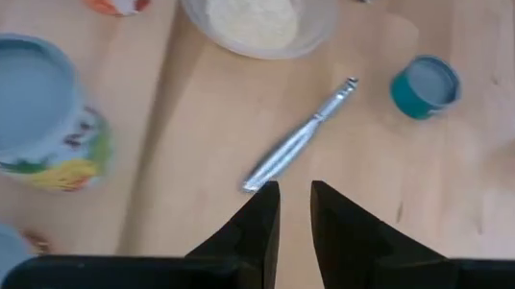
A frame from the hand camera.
left or right: which way must the short blue-grey tin at (x=425, y=90) shift to be centred horizontally in the frame?
a: left
b: right
Answer: a
Is the 100 millimeters finger gap too small to fit the short blue-grey tin at (x=425, y=90)?
a: No
b: Yes
Answer: a
